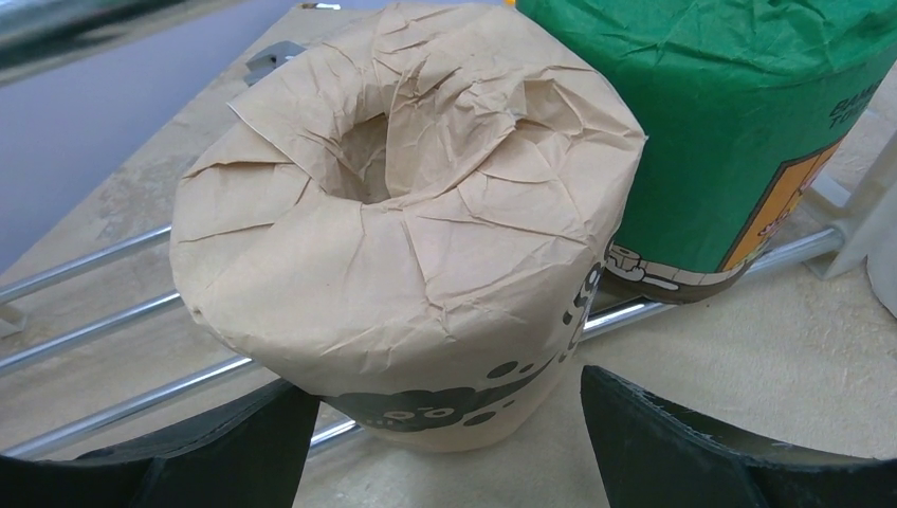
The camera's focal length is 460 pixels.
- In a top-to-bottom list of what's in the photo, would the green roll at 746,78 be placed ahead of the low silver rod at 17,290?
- Yes.
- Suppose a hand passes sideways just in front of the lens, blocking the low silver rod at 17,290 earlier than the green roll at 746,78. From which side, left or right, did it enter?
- Left.
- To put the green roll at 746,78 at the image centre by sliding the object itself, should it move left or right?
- Left.
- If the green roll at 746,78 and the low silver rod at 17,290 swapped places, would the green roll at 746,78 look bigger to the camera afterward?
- No.
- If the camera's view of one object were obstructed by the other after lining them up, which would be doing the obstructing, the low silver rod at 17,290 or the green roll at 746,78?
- The green roll.
